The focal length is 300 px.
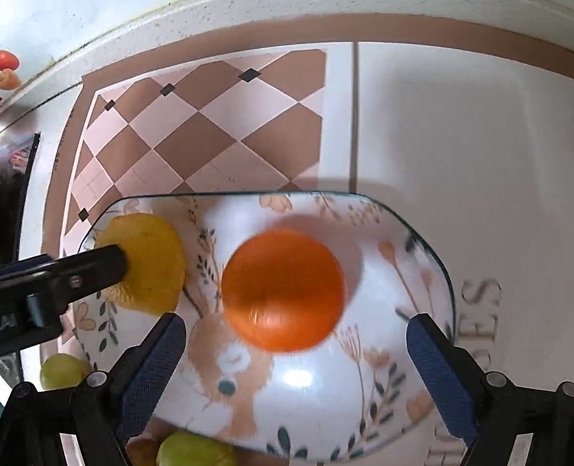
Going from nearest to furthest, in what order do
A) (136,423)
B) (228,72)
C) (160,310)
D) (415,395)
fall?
(136,423) → (415,395) → (160,310) → (228,72)

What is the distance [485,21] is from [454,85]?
8.8 centimetres

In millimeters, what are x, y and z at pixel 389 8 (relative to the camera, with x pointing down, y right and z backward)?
(-187, 83, -186)

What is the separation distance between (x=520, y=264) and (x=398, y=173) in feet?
0.342

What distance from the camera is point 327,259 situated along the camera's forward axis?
0.459 ft

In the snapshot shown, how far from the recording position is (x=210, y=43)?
23.4 cm

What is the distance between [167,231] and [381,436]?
177 mm

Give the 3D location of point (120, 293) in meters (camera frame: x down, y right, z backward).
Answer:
(0.035, -0.097, -0.152)

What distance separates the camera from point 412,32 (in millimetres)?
186

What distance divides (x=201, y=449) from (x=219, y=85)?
27.4cm

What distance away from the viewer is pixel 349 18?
0.201 meters

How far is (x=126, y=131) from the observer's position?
249 millimetres

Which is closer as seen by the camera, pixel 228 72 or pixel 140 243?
pixel 140 243

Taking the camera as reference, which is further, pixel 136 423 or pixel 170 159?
pixel 170 159

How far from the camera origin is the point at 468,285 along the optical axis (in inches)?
6.30

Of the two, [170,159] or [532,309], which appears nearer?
[532,309]

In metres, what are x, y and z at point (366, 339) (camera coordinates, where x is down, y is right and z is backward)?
(0.063, 0.047, -0.165)

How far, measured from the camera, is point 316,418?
0.162 m

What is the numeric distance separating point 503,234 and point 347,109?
136mm

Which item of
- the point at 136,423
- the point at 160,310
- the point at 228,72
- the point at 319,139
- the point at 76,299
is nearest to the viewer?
the point at 136,423

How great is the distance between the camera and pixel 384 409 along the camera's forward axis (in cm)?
14.8

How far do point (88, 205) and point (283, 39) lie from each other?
0.790 feet

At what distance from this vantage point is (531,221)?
151 mm
